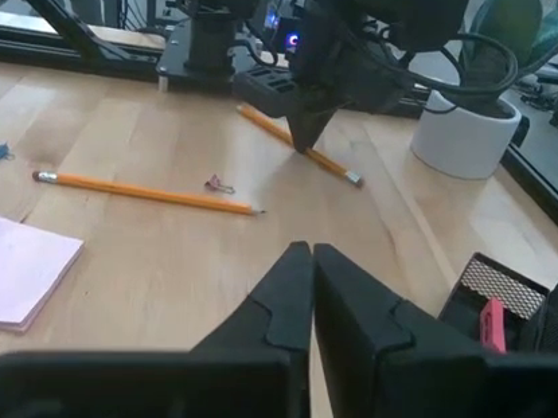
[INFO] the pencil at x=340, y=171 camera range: 44.2 centimetres.
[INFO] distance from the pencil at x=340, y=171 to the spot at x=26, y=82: 36.5 centimetres.
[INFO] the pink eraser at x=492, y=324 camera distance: 29.1 centimetres.
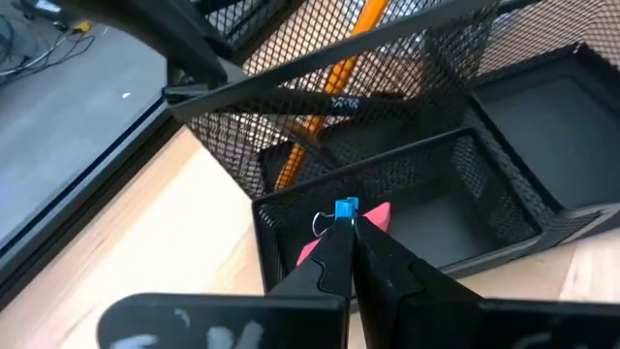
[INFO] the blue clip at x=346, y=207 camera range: 11.0 centimetres.
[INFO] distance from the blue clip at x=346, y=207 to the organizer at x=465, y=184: 8.0 centimetres.
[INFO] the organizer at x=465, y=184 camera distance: 15.7 centimetres.
